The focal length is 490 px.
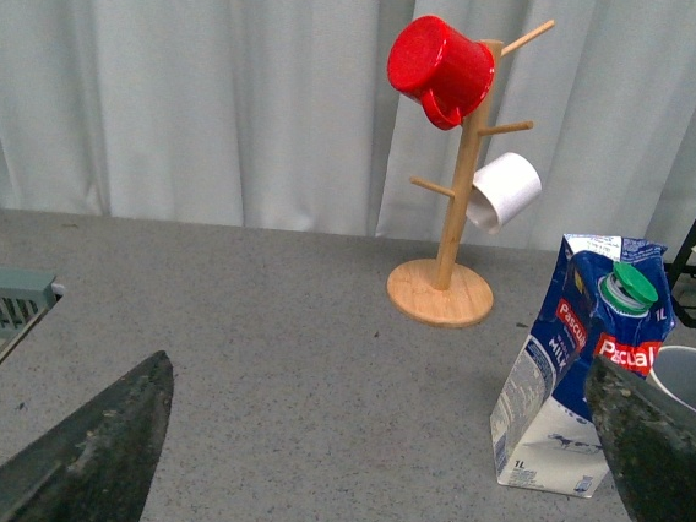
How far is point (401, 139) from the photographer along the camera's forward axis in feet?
2.080

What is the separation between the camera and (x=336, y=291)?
0.604 metres

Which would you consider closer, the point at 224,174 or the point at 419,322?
the point at 419,322

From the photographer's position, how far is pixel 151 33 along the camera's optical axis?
0.596m

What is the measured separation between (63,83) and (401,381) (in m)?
0.576

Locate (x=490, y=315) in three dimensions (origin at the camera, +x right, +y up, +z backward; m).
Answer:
(0.170, -0.066, -0.588)

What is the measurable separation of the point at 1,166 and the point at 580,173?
82.3 centimetres

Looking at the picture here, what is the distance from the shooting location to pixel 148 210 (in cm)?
72.1

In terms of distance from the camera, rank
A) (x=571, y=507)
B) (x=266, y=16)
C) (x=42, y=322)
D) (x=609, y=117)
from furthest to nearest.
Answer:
1. (x=609, y=117)
2. (x=266, y=16)
3. (x=42, y=322)
4. (x=571, y=507)

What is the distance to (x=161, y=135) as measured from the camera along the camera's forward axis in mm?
661

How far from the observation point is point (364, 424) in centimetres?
43.2

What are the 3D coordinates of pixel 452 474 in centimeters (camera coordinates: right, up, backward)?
(8.6, -17.6, -39.7)

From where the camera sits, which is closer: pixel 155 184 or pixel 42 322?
pixel 42 322

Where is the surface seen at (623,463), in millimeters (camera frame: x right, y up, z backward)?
(50, -37, -89)

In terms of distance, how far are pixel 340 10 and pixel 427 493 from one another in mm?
517

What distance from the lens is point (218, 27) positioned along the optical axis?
1.942 feet

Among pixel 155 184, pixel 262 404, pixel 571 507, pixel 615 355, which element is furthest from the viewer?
pixel 155 184

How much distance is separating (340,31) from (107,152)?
360mm

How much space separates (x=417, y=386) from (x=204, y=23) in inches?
19.09

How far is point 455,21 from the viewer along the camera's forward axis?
0.577m

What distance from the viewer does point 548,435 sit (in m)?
0.344

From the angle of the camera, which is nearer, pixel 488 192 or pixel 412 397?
pixel 412 397

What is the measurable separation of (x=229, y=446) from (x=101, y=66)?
19.92 inches
